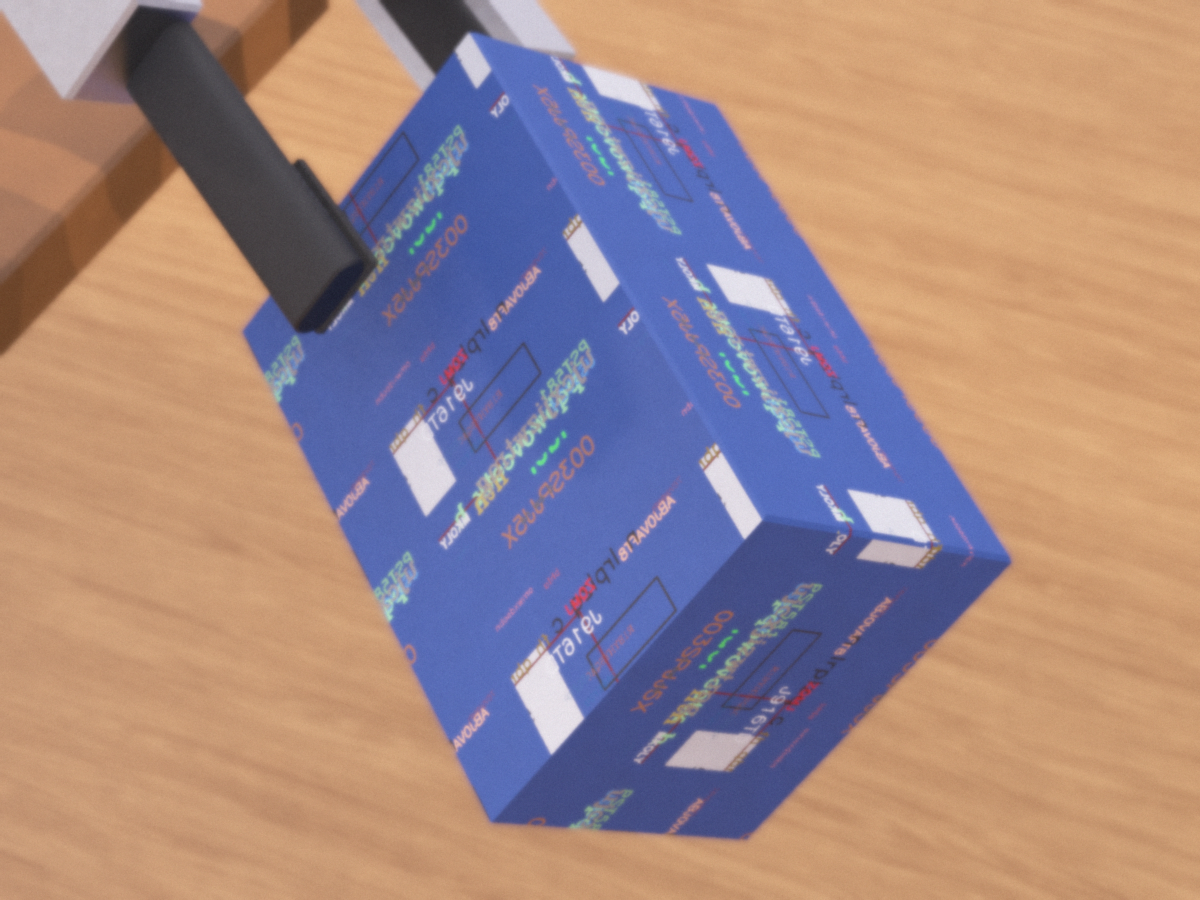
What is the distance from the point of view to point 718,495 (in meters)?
0.55

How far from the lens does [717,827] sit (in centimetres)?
61.1

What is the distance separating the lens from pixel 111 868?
5.414 ft

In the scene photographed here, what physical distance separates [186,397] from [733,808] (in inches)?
52.87

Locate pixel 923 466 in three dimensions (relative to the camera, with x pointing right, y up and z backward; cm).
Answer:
(5.7, -0.3, -58.9)

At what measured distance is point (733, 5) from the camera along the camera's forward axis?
7.342ft

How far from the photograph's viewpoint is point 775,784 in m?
0.61

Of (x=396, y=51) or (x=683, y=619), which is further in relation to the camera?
(x=396, y=51)

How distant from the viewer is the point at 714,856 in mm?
1663

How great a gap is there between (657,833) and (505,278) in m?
0.10

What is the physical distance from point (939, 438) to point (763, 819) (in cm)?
130.1

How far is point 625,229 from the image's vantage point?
0.58m

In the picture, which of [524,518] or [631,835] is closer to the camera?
[524,518]

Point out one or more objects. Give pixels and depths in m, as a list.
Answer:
- box (619, 455): 0.564 m

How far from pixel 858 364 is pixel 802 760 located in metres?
0.07

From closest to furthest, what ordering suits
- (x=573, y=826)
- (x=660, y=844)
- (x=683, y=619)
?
(x=683, y=619) < (x=573, y=826) < (x=660, y=844)

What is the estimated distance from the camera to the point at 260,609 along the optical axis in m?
1.79

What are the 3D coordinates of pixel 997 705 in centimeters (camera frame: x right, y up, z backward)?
(20.6, -13.3, -174.5)
